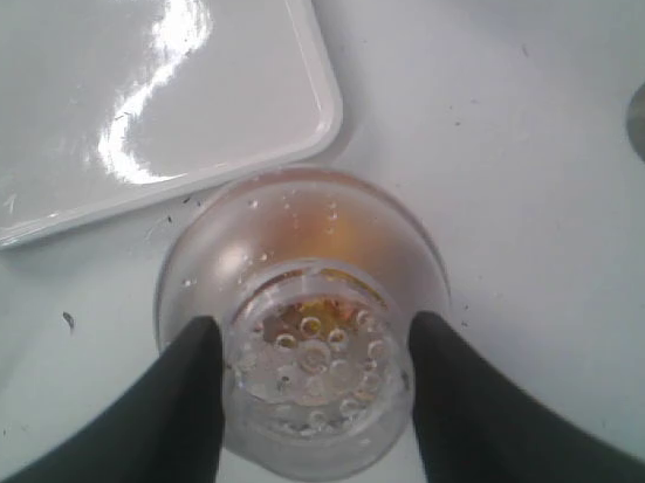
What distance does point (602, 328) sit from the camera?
340mm

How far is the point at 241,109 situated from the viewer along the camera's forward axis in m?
0.335

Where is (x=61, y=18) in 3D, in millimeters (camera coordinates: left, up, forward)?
(154, 132, 334)

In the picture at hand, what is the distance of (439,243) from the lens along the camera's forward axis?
337mm

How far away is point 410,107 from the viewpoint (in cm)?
33.8

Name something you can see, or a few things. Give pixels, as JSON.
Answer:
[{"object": "clear domed plastic cap", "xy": [314, 368]}]

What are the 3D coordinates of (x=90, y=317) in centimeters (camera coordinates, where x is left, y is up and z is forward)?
(13.4, -4.4, 33.3)

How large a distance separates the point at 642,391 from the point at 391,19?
0.844 feet

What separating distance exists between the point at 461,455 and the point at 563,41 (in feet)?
1.031

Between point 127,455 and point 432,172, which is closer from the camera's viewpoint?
point 127,455

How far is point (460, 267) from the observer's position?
0.337 m

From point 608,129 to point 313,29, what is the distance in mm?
180

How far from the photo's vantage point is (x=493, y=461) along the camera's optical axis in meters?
0.075

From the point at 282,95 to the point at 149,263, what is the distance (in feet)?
0.413

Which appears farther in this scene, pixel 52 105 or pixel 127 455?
pixel 52 105

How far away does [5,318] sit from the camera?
33.3cm

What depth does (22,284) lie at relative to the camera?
0.333 meters
